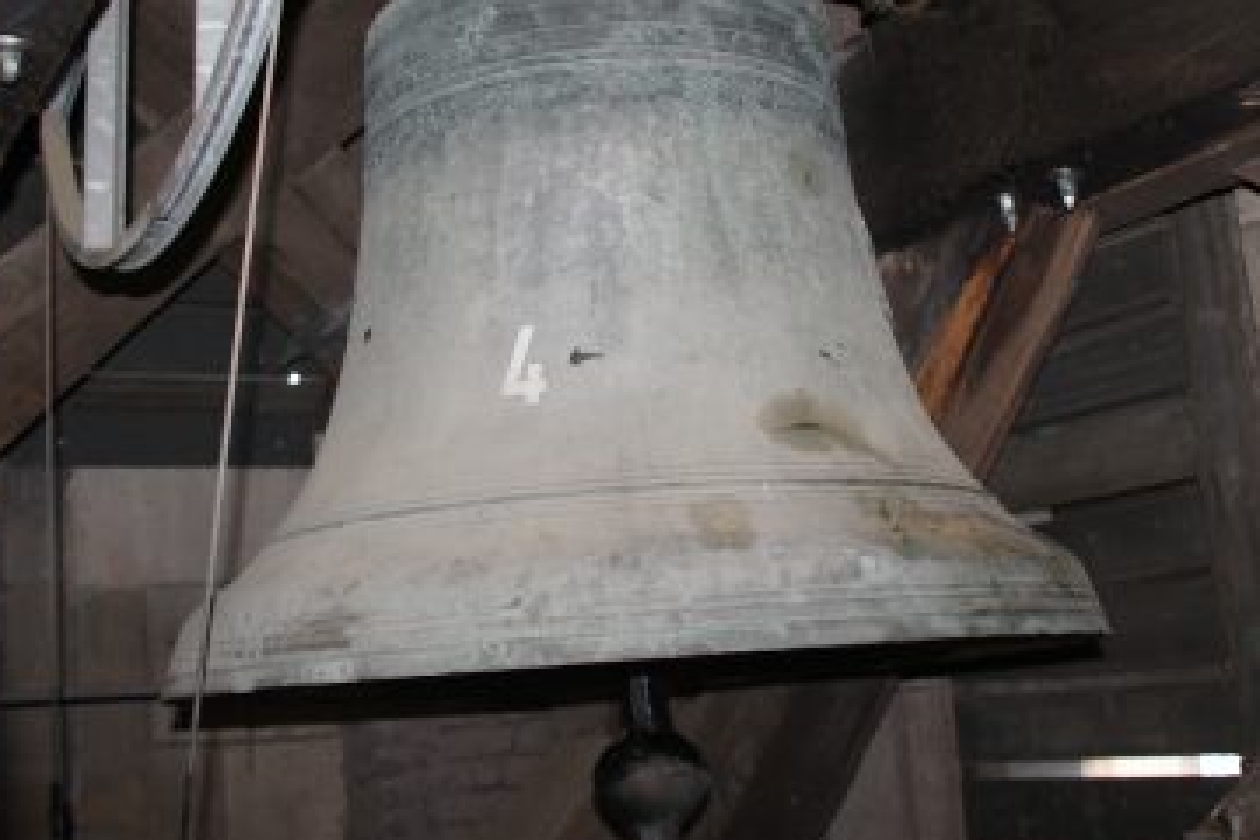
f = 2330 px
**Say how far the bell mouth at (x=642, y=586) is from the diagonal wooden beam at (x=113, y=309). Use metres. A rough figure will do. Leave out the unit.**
1.99

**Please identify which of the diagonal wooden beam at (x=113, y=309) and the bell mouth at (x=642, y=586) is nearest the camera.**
bell mouth

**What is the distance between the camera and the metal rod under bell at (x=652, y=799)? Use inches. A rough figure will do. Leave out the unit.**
110

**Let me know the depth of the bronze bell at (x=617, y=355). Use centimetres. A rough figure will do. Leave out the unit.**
250

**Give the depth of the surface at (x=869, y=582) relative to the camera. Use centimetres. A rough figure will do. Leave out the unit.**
231

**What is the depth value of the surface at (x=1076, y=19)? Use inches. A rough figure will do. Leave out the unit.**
126

